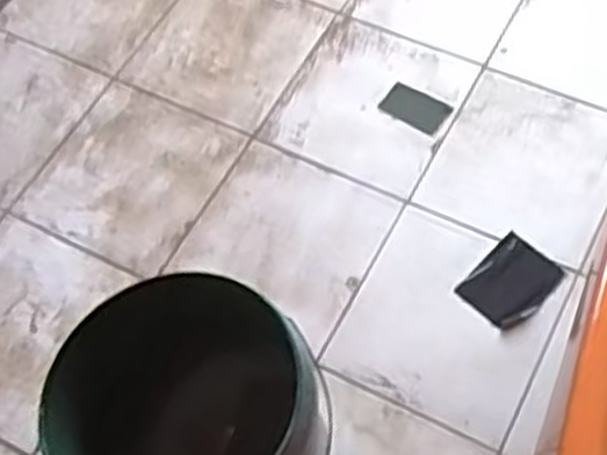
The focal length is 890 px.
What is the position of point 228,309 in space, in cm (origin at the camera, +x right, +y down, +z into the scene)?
(-9.2, 10.3, 116.6)

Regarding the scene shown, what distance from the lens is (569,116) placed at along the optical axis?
145.0cm

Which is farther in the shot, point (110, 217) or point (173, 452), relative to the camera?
point (110, 217)

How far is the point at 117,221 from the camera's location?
1.526 meters

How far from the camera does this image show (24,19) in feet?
5.819

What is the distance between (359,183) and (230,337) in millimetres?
412

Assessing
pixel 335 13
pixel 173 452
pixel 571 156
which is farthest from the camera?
pixel 335 13

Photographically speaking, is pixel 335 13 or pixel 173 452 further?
pixel 335 13

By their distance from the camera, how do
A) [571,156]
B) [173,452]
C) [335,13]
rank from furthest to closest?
[335,13] > [571,156] > [173,452]

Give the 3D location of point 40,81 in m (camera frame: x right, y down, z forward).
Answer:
(-0.471, -0.268, 1.691)

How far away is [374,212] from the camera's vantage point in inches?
56.85

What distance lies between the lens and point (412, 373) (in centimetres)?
132.6

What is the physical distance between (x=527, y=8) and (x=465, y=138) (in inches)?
12.05

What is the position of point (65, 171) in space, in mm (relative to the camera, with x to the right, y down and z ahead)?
(-398, -99, 1588)

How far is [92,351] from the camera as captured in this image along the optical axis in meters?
1.081

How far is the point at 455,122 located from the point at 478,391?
0.466 metres

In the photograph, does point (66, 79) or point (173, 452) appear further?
point (66, 79)

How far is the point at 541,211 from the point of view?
1.385m

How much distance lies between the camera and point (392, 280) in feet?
4.592

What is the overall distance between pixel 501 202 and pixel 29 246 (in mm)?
777

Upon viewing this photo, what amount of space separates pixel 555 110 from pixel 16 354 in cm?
94.5

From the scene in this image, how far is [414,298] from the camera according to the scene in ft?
4.526

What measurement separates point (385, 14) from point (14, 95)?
2.253 ft
